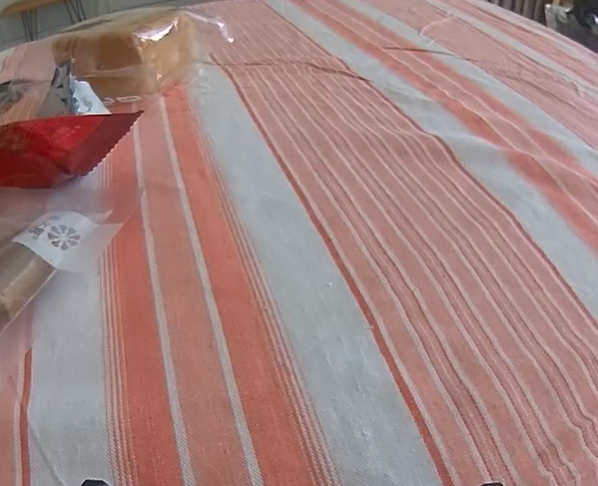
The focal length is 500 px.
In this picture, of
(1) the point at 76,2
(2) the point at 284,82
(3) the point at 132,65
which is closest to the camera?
(3) the point at 132,65

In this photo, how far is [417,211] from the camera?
19.9 cm

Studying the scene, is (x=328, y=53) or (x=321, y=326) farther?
(x=328, y=53)

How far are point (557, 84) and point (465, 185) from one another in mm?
214

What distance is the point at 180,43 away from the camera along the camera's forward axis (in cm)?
29.6

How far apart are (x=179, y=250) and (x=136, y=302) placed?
0.093ft

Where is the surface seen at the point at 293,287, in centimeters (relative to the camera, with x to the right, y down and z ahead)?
(-0.2, 1.5, 16.5)

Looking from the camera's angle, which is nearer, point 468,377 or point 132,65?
point 468,377

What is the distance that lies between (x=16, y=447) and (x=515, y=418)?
5.69 inches

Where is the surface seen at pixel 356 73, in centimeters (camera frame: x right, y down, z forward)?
(3.8, -11.6, 32.2)

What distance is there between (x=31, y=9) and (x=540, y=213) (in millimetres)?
2728

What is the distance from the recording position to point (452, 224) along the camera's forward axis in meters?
0.194

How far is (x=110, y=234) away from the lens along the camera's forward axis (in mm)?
189

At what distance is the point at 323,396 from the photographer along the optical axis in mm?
132

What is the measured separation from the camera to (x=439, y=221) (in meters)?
0.195

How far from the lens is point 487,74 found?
0.343 metres

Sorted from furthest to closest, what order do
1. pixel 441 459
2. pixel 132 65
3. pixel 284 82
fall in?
1. pixel 284 82
2. pixel 132 65
3. pixel 441 459

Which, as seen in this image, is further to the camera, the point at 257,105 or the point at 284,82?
the point at 284,82

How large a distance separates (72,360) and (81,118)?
107 millimetres

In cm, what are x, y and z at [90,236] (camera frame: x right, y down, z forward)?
(-8.3, -0.5, 18.9)

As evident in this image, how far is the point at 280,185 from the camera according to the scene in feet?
0.697

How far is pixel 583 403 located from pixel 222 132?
20.4 centimetres

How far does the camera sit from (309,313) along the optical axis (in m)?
0.156
